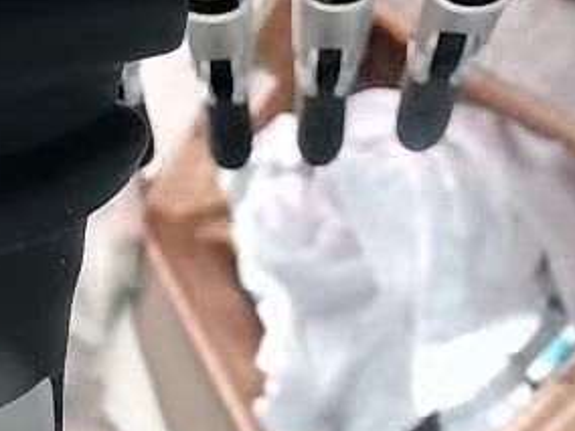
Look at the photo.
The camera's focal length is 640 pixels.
Looking at this photo, is the spot at pixel (414, 51) farther from the camera than the spot at pixel (347, 276)?
Answer:
no
How far is the spot at pixel (86, 114) from me, looking through this camera? Round it. Reply in plain English.
Answer:
The spot at pixel (86, 114) appears at a camera distance of 6 cm.
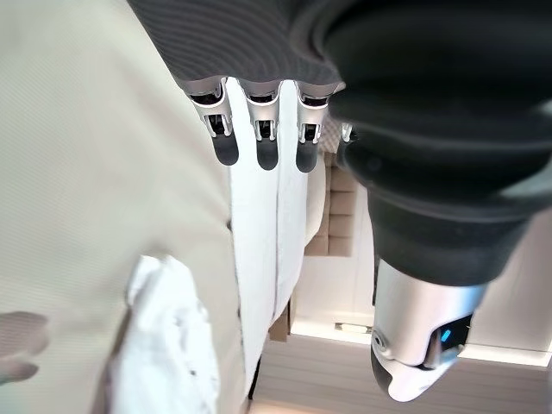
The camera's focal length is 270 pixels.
Looking at this photo, is the spot at pixel (196, 191) farther from the camera than the spot at pixel (34, 341)?
Answer:
yes
How far is the spot at pixel (176, 266) from me, looking through this camera? Round it. Reply in plain English.
Answer:
The spot at pixel (176, 266) appears at a camera distance of 37 cm.
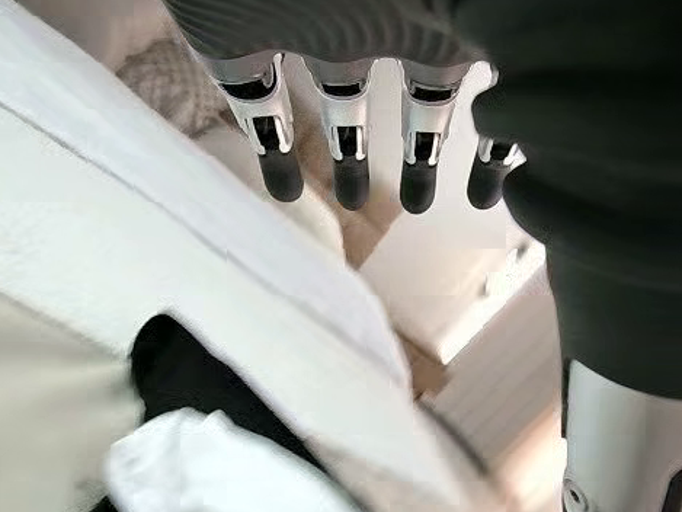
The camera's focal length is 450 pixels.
Looking at this photo, is the spot at pixel (676, 390) farther from the camera than the spot at pixel (426, 53)?
Answer:
no
How far is the spot at pixel (477, 54) from me, looking through this camera? Round it. Reply in plain English.
Answer:
The spot at pixel (477, 54) appears at a camera distance of 8 cm.
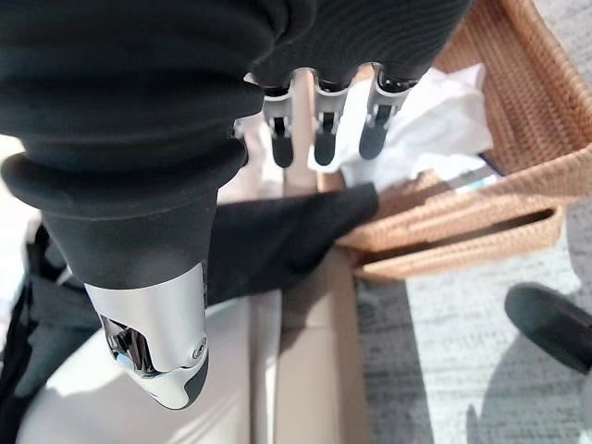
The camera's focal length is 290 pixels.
Looking at this photo, is the spot at pixel (413, 43) farther from the camera than the spot at pixel (310, 325)?
Answer:
no
How far is the spot at pixel (318, 136) from me, looking through this camera? Round it. Reply in plain English.
Answer:
The spot at pixel (318, 136) appears at a camera distance of 17 cm.
